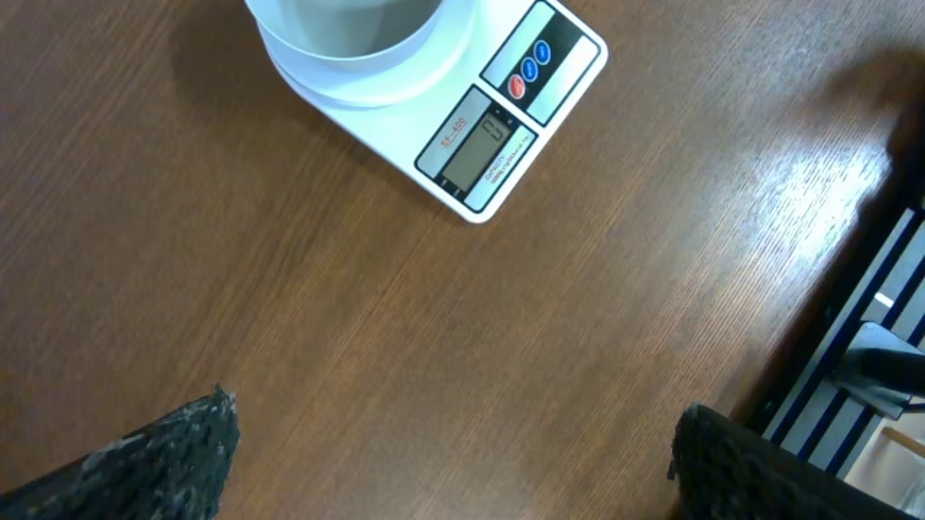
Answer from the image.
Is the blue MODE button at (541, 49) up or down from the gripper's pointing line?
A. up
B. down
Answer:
A
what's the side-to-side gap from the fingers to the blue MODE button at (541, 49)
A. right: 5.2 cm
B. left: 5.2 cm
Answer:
A
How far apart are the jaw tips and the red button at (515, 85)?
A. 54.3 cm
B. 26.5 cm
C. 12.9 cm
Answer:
B
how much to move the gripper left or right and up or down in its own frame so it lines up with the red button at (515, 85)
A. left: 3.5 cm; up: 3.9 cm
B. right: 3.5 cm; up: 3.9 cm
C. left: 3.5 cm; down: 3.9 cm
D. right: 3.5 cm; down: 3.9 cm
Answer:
B
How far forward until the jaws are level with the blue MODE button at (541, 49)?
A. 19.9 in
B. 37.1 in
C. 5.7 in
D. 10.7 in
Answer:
D
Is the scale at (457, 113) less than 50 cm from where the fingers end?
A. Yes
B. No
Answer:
A
